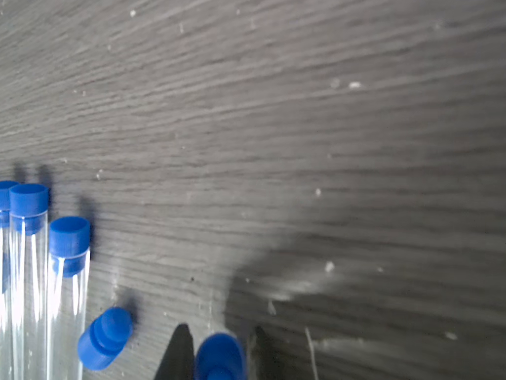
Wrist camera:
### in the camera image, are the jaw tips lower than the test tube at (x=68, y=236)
yes

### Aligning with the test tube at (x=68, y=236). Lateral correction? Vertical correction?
left 6 cm; up 0 cm

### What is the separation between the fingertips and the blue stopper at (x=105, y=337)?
6 cm

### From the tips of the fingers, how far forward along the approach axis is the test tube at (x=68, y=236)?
4 cm

